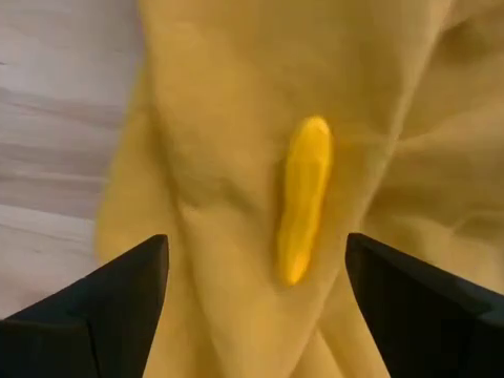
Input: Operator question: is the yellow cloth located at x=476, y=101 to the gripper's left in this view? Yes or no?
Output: no
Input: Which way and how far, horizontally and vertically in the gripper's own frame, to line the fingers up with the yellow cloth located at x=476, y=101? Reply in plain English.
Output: The in-plane displacement from the gripper axis to the yellow cloth located at x=476, y=101 amounts to 3.3 inches right and 1.7 inches up.
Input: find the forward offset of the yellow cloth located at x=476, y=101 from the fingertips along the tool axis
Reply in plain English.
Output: Ignoring sideways offset, the yellow cloth located at x=476, y=101 is ahead of the fingertips along the gripper's axis by 1.4 inches.
